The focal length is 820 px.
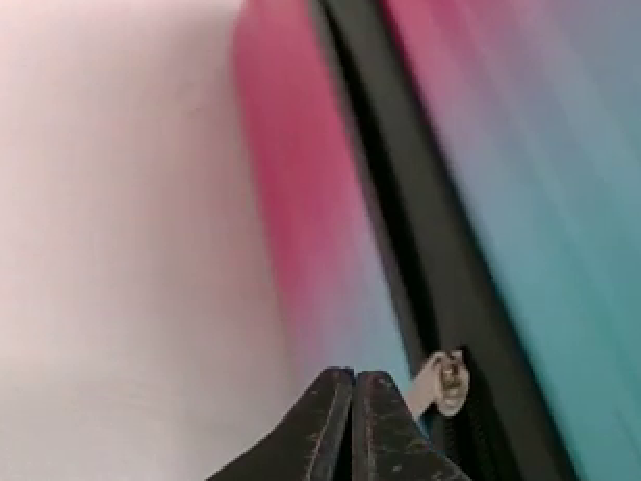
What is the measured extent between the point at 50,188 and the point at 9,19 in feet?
0.319

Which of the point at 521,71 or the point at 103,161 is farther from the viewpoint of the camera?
the point at 103,161

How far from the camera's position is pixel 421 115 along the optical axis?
0.205m

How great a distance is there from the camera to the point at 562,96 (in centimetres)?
17.1

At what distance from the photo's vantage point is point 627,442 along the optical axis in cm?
14.0

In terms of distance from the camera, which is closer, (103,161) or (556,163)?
(556,163)

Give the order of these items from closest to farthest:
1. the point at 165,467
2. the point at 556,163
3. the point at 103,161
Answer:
the point at 556,163, the point at 165,467, the point at 103,161

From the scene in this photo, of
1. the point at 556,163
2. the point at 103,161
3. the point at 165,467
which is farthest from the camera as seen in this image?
the point at 103,161

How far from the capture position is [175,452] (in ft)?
0.918

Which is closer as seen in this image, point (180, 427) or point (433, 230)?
point (433, 230)

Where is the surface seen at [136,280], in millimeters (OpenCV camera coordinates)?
(-70, 16, 318)

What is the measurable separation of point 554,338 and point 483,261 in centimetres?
2.8

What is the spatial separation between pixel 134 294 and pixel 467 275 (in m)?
0.167

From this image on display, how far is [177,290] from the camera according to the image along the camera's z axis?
32.2 cm

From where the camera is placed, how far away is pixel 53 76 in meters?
0.368

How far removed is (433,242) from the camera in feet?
0.641

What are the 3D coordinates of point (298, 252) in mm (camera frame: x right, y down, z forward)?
(-8, 5, 311)

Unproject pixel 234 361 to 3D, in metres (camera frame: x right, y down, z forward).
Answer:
(-0.032, 0.046, 0.311)

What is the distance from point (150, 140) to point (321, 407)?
26.7 cm

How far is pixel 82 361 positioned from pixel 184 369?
0.036 m

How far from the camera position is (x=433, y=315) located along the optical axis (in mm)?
194

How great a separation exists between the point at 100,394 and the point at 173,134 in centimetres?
13.4

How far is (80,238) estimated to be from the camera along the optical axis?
0.321 metres
